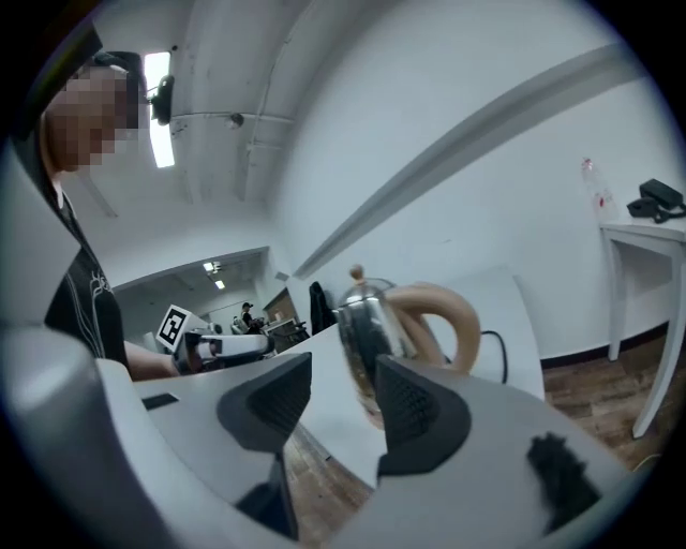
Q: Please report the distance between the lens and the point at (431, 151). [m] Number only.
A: 0.71
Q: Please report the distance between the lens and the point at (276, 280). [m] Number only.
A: 3.70
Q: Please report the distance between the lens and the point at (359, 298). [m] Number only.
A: 0.20
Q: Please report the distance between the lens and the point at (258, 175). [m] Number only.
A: 2.19
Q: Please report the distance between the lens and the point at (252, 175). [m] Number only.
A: 2.13
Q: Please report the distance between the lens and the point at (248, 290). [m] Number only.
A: 5.10
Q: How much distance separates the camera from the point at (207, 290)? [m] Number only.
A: 4.37
